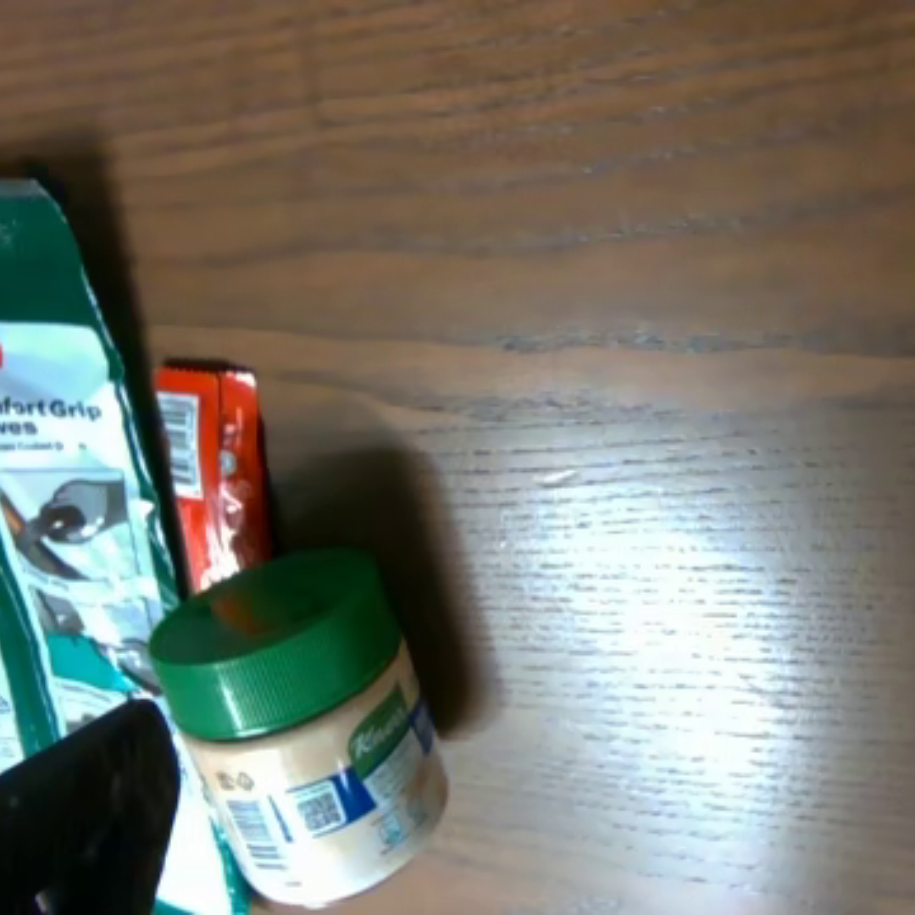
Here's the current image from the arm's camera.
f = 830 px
Question: Sharing only one half of the picture, left or right, which half would mostly show the package at (207,395)?
(a) right
(b) left
Answer: (b)

Question: Suppose the gripper picks items starting from the bottom of the frame and working up. Which of the jar at (280,651) or the package at (207,395) does it pick second?
(a) the package
(b) the jar
Answer: (a)

Question: From the middle of the image, which direction, left or right, should a sideways sweep go so that it meets the jar at (280,651) on its way to the border?
(a) right
(b) left
Answer: (b)

